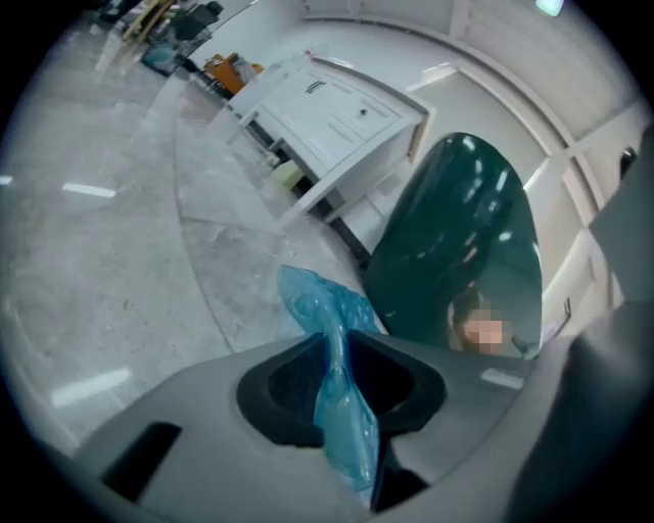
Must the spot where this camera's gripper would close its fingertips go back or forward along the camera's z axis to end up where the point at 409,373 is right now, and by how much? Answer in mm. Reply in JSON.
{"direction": "back", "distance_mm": 54}

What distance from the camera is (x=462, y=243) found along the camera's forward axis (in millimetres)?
345

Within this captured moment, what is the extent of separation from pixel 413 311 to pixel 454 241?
239 mm

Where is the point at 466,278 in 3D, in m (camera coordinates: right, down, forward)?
(0.384, 0.059, 0.352)

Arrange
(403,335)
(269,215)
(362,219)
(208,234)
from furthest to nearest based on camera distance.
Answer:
1. (362,219)
2. (403,335)
3. (269,215)
4. (208,234)

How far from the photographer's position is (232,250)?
0.180m

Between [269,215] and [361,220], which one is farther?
[361,220]

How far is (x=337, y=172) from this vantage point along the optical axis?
2.062ft

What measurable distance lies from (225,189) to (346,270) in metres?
0.485

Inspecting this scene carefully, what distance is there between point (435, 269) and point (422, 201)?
0.716 feet

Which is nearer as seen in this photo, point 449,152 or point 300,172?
point 449,152

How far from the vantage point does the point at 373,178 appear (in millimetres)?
887

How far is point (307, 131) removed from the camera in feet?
2.169

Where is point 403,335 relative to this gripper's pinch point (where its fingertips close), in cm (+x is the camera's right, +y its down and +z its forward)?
(23.4, 20.8, 34.6)

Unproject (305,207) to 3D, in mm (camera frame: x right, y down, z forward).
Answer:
(-117, -227, 680)

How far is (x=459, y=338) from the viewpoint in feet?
1.263

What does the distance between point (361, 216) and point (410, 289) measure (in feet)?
2.362

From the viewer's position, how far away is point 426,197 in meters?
0.428

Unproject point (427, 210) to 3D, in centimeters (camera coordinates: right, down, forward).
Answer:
(29.6, -14.3, 41.6)

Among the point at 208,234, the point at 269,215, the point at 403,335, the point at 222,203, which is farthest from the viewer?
the point at 403,335

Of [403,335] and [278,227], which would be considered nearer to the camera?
[278,227]

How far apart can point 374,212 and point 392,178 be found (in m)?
0.293

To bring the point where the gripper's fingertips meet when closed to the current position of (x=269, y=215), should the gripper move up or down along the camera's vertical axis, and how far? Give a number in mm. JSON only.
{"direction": "up", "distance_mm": 155}

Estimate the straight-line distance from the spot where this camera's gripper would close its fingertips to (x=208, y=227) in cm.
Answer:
19.8

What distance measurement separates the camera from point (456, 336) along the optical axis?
0.387 m

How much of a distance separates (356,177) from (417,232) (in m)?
0.470

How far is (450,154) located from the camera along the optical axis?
0.378 meters
